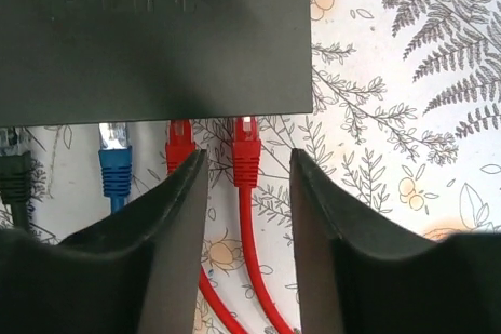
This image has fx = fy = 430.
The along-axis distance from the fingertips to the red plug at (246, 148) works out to 0.026 meters.
